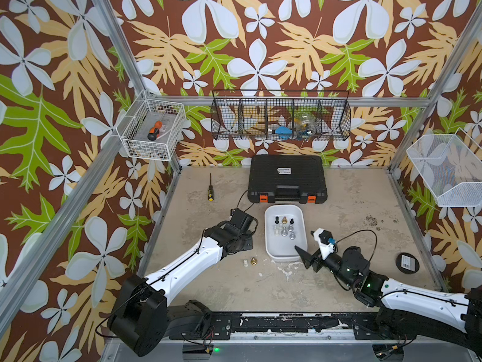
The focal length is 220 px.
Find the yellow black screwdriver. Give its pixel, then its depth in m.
(210, 189), 1.112 m
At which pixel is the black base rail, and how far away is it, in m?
(294, 326), 0.765 m
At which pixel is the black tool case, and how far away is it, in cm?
(283, 178), 110.7 cm
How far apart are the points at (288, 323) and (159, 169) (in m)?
0.880
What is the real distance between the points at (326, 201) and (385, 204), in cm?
29.1
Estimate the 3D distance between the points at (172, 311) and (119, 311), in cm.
13.8
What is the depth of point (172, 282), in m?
0.452
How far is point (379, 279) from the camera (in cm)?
62.0
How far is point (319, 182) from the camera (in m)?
1.078
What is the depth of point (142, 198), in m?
0.950
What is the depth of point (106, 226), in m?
0.739
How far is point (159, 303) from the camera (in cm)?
40.5
